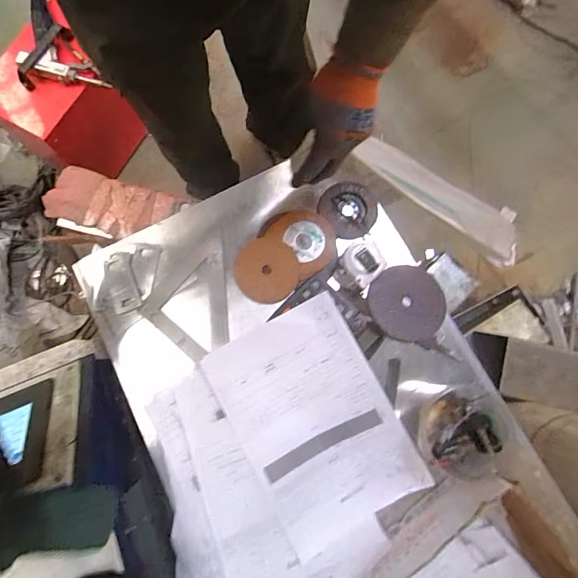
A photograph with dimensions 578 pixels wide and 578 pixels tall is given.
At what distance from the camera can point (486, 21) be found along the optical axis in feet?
4.813

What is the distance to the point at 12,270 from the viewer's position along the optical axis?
1.136 meters

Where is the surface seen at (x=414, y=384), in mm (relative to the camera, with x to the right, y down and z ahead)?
(184, 141, 578)

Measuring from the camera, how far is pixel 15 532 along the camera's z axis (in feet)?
1.220

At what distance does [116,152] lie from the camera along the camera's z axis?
110.6 centimetres

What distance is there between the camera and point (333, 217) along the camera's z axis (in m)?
0.616

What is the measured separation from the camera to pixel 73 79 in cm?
88.3

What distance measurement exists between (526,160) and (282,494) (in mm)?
1397

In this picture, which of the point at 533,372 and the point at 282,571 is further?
the point at 533,372

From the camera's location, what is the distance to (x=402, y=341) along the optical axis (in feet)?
1.956

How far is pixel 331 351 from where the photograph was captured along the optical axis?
539 mm

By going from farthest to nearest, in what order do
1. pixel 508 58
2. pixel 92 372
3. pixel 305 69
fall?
pixel 508 58, pixel 305 69, pixel 92 372

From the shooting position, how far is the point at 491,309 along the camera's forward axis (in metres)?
1.170

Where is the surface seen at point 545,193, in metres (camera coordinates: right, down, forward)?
(0.868, -0.330, 1.316)

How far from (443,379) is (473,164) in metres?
1.008

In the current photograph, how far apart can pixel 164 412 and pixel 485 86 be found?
158.6 centimetres

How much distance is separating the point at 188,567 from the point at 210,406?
0.670 feet

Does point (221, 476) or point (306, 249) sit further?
point (306, 249)

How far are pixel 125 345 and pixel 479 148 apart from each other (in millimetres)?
1341

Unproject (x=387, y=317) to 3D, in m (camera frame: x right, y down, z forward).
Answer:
(0.153, 0.043, 0.604)

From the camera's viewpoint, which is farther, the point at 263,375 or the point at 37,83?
the point at 37,83

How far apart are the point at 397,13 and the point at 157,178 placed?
1.070 m

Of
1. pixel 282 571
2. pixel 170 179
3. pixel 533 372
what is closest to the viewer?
pixel 282 571
